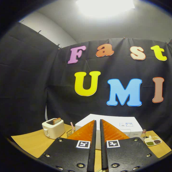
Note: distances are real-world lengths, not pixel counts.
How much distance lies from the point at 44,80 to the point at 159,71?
142.7cm

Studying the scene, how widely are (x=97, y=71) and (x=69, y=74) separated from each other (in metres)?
0.357

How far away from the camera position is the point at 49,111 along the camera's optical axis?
1000 mm

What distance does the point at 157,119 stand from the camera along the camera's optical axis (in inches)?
18.50

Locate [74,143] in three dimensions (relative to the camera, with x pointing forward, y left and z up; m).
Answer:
(0.061, 0.016, -0.069)

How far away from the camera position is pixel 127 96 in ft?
2.085

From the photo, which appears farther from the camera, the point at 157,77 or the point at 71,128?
the point at 71,128

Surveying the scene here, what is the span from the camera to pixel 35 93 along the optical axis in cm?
87.9

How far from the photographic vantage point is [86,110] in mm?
796

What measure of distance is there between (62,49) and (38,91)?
854 mm

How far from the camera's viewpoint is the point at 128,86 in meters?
0.646

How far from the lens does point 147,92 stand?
1.836 feet

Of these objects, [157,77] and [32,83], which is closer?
[157,77]

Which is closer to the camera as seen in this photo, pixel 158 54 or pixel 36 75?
pixel 158 54

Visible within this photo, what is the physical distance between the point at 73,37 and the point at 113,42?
6.283 ft

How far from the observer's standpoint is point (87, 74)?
873 mm

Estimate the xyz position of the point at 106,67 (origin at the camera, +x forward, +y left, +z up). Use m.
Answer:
(0.796, -0.213, 0.233)
